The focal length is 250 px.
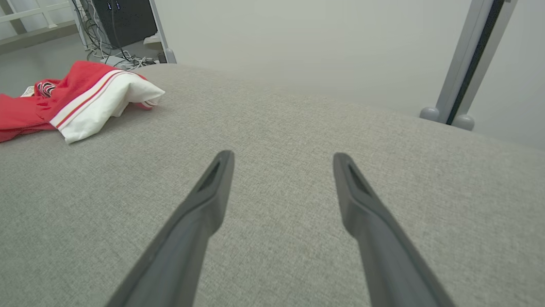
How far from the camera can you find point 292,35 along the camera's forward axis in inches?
25.91

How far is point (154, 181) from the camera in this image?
24.9cm

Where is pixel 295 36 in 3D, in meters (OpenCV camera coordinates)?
(0.060, -0.310, 0.654)

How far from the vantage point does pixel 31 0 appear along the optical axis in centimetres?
231.9

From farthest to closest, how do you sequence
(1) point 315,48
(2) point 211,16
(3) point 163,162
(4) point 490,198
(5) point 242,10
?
(2) point 211,16 → (5) point 242,10 → (1) point 315,48 → (3) point 163,162 → (4) point 490,198

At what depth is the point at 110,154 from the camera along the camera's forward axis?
0.950ft

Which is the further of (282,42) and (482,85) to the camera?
(282,42)

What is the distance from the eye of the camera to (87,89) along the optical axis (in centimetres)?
32.1

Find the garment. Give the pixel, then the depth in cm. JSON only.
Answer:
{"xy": [35, 107], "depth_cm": 30.7}

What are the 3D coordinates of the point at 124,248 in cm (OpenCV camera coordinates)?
(-11.3, 7.3, 19.8)

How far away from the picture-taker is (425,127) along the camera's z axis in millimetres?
308

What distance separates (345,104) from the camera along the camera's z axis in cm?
36.7

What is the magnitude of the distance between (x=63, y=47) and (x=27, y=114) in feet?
8.475

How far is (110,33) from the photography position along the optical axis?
6.021 feet

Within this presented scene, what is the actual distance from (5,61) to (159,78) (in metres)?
2.694

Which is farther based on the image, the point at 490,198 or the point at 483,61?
the point at 483,61

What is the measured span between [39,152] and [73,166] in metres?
0.074

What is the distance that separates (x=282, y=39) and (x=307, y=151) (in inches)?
20.51
